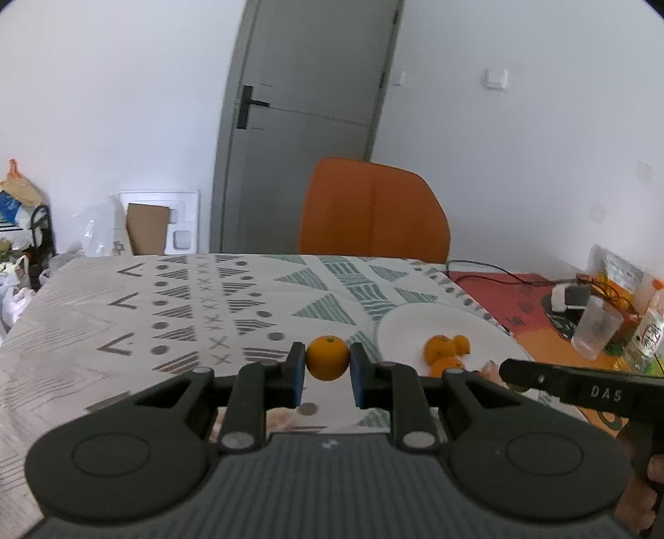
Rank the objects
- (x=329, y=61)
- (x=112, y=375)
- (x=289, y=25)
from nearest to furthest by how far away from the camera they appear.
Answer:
(x=112, y=375), (x=289, y=25), (x=329, y=61)

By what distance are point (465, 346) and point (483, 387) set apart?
12.10 inches

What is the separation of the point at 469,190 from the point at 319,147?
89.8 centimetres

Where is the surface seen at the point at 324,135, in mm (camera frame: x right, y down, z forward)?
(-32, -797, 1609)

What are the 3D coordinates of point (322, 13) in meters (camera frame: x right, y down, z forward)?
(-0.042, -1.444, 1.229)

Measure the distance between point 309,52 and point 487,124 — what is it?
1010 mm

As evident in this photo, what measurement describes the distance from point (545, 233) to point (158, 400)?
1052mm

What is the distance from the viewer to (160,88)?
3.819ft

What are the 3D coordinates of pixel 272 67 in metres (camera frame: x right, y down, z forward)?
(-0.303, -1.088, 1.316)

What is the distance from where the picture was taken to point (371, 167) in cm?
85.7

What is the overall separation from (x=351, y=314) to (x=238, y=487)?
368 millimetres

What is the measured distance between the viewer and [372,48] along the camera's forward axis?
4.677 feet

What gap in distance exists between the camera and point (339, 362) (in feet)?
0.44

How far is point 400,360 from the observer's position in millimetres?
318

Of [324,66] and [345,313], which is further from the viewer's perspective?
[324,66]

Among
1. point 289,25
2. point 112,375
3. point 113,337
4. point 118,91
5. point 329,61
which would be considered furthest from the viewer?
point 329,61

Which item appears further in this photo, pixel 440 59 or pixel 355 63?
pixel 355 63

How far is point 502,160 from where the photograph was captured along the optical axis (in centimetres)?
93.8

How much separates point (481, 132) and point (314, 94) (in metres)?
0.93

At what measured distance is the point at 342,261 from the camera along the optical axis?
1.825 feet

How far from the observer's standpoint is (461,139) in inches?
43.95

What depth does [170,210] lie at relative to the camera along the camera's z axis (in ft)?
4.83

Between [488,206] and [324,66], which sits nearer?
[488,206]
